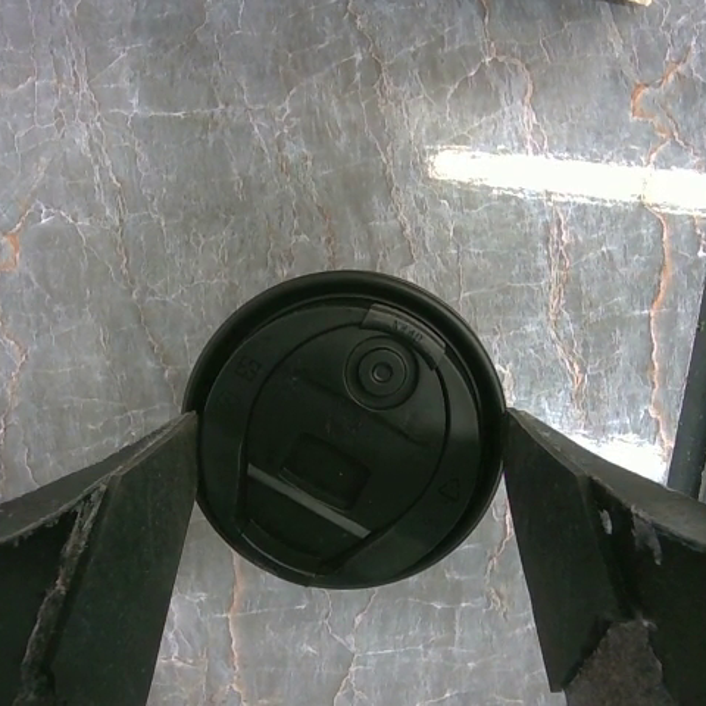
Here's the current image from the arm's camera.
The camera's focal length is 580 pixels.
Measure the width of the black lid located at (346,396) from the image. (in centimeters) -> About 7.9 cm across.
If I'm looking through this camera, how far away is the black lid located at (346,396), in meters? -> About 0.144 m.
